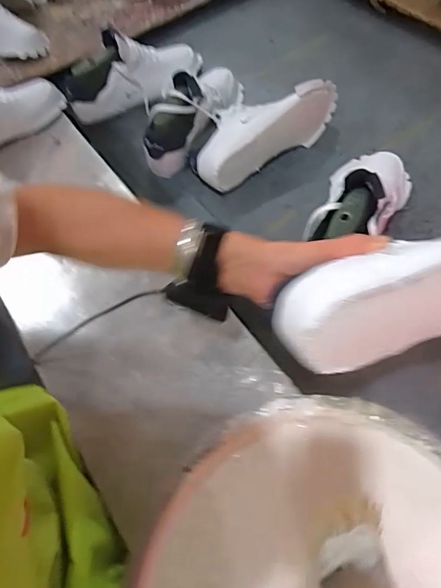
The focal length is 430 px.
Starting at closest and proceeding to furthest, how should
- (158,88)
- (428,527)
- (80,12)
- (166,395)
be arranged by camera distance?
(428,527) → (166,395) → (158,88) → (80,12)

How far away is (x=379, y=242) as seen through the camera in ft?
1.27

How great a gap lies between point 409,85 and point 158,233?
0.72m

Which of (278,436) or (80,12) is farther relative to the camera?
(80,12)

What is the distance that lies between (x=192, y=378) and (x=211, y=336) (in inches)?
2.26

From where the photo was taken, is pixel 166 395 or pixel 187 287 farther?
pixel 166 395

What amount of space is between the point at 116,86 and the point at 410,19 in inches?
26.06

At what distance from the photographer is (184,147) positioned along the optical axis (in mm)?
705

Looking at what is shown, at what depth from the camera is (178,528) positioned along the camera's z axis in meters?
0.39

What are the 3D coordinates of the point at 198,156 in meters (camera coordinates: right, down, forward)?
(-0.035, -0.227, 0.690)

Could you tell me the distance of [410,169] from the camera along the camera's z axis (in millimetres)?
713

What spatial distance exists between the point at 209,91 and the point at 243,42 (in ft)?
1.07

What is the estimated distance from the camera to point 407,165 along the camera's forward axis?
2.342 feet

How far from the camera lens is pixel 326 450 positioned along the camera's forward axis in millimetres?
403

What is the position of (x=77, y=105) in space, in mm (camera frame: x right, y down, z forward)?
(-266, -354, 781)

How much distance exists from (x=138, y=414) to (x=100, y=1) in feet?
3.25

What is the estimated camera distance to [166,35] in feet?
3.09

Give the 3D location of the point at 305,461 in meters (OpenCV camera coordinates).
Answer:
(0.077, 0.150, 0.404)

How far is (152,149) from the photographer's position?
69.5cm

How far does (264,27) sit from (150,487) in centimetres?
98.1

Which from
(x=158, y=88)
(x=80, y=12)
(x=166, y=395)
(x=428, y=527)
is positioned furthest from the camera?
(x=80, y=12)

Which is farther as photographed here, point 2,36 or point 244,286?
point 2,36

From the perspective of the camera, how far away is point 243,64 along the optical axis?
933 millimetres
